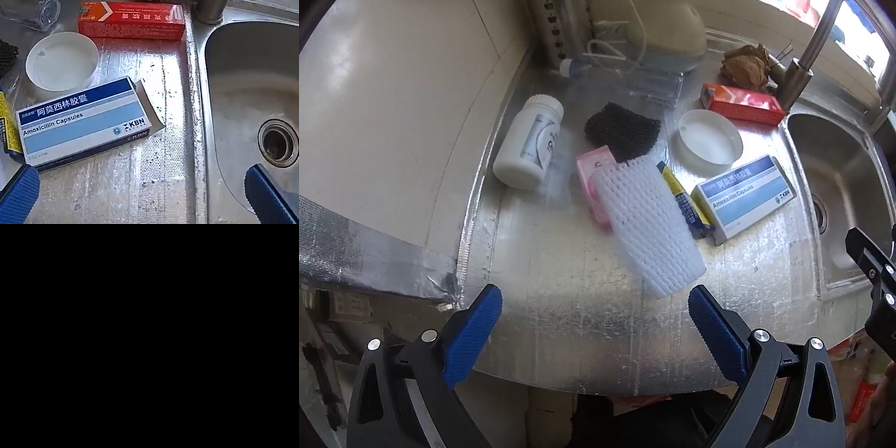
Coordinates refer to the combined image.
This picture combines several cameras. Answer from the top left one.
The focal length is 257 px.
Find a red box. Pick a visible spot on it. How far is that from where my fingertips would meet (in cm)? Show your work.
Where the fingertips would meet: at (142, 167), depth ≈ 12.9 cm
Red box: at (132, 20), depth ≈ 31.2 cm
Ahead = object depth − fingertip depth = 31.2 − 12.9 = 18.3 cm
Right of the fingertips ≈ -1.1 cm
Down from the fingertips ≈ -13.3 cm
Straight-line distance = √(ahead² + right² + down²) = √(18.3² + (-1.1)² + (-13.3)²) = 22.6 cm
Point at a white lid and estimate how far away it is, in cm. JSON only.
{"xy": [62, 64], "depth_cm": 30.5}
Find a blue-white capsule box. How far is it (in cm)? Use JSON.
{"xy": [84, 123], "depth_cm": 24.1}
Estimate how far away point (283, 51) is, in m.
0.468
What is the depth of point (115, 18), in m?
0.311
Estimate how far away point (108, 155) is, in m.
0.247
